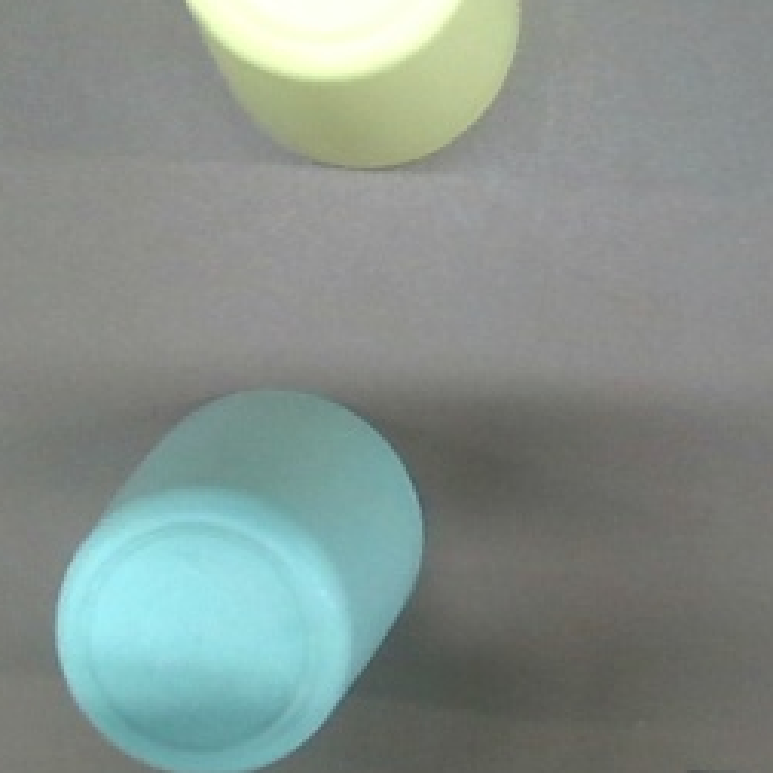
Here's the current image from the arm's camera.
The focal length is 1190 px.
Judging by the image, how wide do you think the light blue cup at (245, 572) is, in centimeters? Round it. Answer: About 6 centimeters across.
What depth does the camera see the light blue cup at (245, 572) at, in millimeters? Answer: 217 millimeters from the camera.
